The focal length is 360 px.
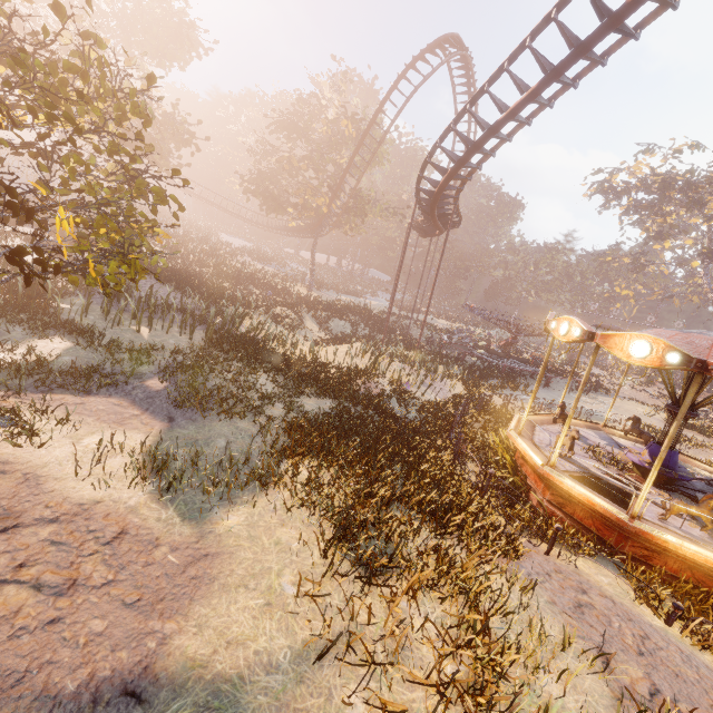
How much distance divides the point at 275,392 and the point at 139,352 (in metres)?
3.93

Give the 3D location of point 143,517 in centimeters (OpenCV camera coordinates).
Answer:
(-298, 225, 498)

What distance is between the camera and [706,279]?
44344mm

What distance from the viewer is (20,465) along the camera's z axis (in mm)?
5430

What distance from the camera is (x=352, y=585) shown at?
4.67 m

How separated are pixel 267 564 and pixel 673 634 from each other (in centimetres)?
675

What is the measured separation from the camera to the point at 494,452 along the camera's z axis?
12.9m

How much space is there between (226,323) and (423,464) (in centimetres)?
1041

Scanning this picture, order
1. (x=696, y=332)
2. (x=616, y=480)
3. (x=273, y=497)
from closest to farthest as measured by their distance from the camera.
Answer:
(x=273, y=497), (x=696, y=332), (x=616, y=480)

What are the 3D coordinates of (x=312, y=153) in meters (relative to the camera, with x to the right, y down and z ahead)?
(-4.15, -19.19, 33.66)

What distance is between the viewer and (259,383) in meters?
11.4

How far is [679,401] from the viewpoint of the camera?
9.80m

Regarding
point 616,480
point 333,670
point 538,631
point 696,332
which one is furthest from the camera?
point 616,480

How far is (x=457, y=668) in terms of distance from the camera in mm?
3951

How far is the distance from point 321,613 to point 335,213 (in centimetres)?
3626

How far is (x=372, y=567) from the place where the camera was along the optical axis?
4.65 meters

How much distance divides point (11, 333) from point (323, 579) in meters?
9.98

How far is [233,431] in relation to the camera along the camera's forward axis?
777 centimetres

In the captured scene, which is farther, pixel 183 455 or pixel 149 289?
pixel 149 289

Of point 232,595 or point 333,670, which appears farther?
point 232,595

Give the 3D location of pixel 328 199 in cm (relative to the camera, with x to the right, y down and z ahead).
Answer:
(-277, -1528, 3481)

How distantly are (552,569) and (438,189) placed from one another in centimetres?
1552

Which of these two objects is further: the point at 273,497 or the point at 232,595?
the point at 273,497
